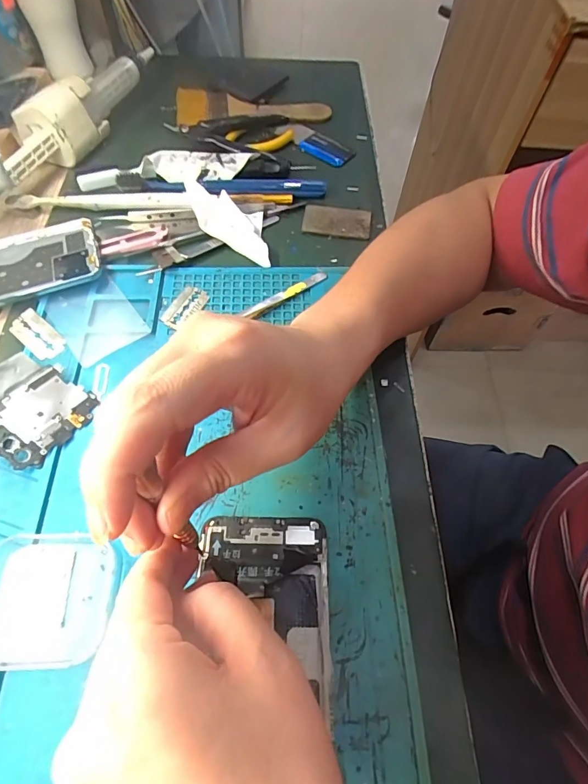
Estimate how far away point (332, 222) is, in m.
0.38
